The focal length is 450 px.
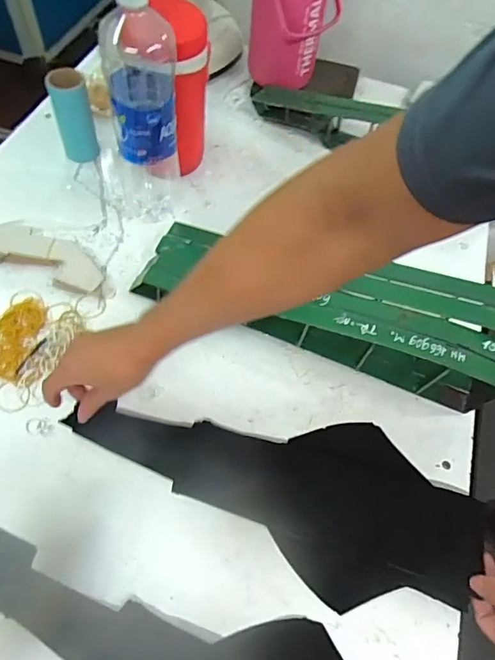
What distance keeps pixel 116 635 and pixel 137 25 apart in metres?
0.637

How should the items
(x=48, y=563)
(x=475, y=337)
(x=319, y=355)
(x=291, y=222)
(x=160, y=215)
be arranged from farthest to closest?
(x=160, y=215) → (x=319, y=355) → (x=475, y=337) → (x=48, y=563) → (x=291, y=222)

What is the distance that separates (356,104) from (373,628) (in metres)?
0.778

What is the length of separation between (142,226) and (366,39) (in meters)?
0.632

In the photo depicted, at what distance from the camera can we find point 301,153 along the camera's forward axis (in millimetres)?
850

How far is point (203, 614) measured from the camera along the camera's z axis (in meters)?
0.461

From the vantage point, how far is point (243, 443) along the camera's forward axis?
0.550 m

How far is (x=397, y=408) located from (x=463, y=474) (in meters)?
0.108

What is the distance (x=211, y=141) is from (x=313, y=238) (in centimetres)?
57.4

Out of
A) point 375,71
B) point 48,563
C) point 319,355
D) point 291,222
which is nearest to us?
point 291,222

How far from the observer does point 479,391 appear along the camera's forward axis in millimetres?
582

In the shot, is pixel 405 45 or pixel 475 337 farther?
pixel 405 45

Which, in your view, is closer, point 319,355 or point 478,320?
point 478,320

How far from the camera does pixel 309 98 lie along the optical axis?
0.816 metres

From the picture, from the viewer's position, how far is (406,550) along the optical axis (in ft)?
1.627

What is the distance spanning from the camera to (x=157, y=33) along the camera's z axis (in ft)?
1.677

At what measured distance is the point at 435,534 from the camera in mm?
503

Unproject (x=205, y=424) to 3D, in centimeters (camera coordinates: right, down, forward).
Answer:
(-5.1, 11.6, 55.6)

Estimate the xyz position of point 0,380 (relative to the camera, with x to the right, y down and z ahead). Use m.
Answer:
(-0.311, 0.064, 0.571)

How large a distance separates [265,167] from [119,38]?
34.4 centimetres

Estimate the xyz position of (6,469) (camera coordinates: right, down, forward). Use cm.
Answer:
(-27.6, 16.0, 52.0)

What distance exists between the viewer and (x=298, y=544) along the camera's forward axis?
504mm

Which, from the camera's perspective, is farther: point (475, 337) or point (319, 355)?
point (319, 355)
